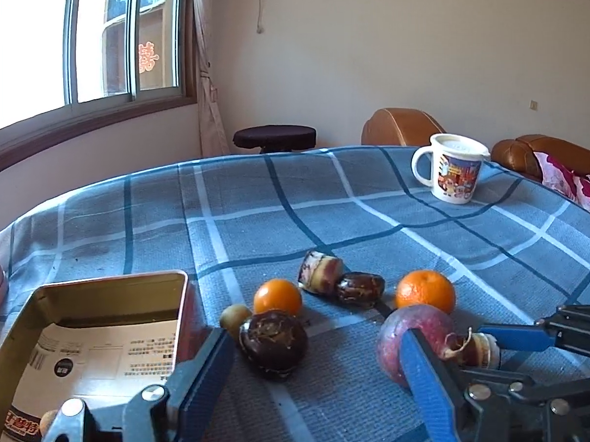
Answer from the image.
Query: If both were equally far from the lens, would the dark brown fruit @ (273, 339) block less of the view behind it than the cartoon mug?
Result: Yes
Query: Answer true or false: the cartoon mug would be the shorter one if set beside the dark brown fruit @ (273, 339).
Result: False
Query: Would pulling the dark brown fruit @ (273, 339) toward the cartoon mug mean dragging it to the right in the image?
Result: Yes
Query: If a pan meant to centre the cartoon mug went the wrong way, which edge of the view would the cartoon mug drift toward, right or left?
Result: Right
Query: Sorting items by how far they are from the camera, closest first, does the cartoon mug come after the dark brown fruit @ (273, 339)?
Result: Yes
Query: A robot ignoring depth compares the image sizes of the dark brown fruit @ (273, 339) and the cartoon mug. Would it underestimate or overestimate the true size of the dark brown fruit @ (273, 339) relative to the cartoon mug?
Result: Overestimate
